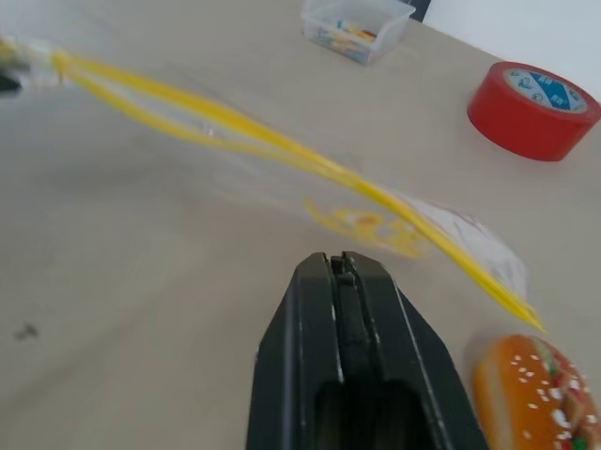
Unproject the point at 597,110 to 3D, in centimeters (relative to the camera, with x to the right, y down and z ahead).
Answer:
(29.3, -11.1, 35.4)

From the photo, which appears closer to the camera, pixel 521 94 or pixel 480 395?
pixel 480 395

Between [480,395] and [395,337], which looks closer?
[395,337]

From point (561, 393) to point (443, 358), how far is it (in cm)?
14.2

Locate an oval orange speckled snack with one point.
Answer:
(530, 395)

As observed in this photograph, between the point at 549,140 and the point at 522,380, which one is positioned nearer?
the point at 522,380

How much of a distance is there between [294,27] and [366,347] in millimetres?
501

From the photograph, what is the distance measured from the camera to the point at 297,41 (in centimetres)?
44.9

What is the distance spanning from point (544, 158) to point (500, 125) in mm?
57

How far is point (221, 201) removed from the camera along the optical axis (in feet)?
0.775

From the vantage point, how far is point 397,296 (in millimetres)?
71

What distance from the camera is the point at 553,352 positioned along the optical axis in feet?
0.586

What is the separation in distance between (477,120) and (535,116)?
5.4cm

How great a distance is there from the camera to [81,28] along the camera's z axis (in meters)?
0.360

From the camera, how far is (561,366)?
0.559 feet

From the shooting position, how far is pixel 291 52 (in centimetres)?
42.3

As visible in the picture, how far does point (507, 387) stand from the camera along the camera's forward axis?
0.167 metres

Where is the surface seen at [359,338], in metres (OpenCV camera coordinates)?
(0.011, 0.020, 0.063)
